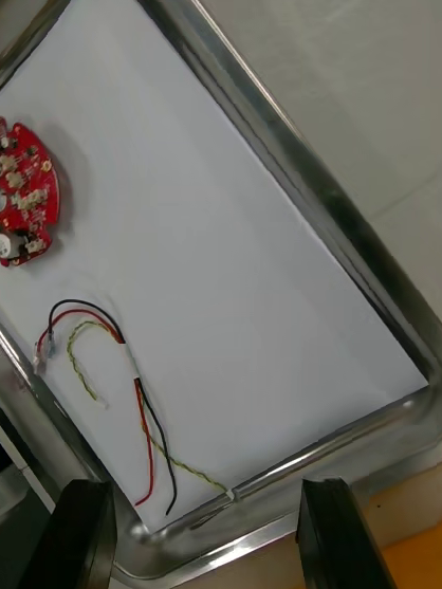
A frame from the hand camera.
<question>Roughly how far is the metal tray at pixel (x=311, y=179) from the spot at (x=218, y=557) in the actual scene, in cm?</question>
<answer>22.3 cm</answer>
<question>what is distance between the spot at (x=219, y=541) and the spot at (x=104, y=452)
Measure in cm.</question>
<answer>9.9 cm</answer>
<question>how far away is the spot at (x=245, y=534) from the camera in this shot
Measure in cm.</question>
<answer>24.2 cm</answer>
